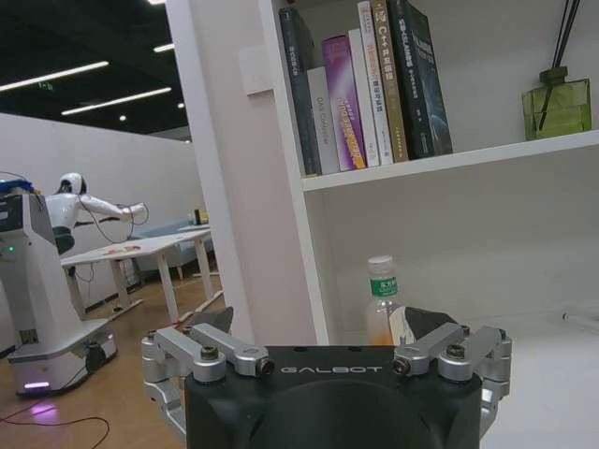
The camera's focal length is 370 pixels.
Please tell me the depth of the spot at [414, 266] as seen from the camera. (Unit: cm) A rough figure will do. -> 77 centimeters.
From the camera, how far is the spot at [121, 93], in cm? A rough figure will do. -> 620 centimeters.
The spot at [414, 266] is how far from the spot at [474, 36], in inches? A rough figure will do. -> 18 inches.
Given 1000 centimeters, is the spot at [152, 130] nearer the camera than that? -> Yes.
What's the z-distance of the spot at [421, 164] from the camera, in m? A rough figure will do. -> 0.50 meters.
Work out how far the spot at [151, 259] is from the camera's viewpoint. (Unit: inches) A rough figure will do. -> 204 inches.
